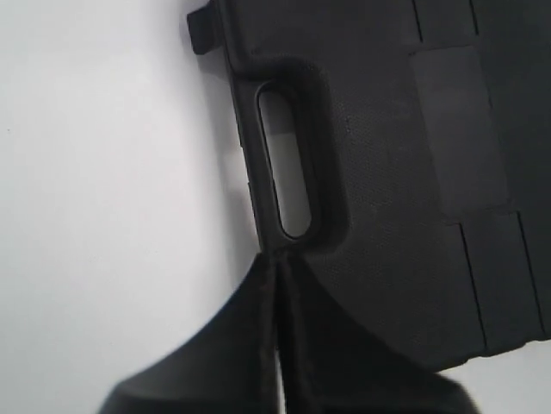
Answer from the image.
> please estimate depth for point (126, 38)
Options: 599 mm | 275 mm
275 mm
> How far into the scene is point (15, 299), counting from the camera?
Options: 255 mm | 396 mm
255 mm
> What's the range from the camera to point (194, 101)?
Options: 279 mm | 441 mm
279 mm
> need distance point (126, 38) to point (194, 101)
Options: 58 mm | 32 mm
58 mm
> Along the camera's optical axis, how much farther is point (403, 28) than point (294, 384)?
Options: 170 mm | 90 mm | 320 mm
170 mm
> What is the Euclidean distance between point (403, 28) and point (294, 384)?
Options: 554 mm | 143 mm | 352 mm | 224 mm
224 mm
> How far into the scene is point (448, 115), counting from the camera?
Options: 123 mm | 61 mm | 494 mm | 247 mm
247 mm
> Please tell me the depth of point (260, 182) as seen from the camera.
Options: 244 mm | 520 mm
244 mm
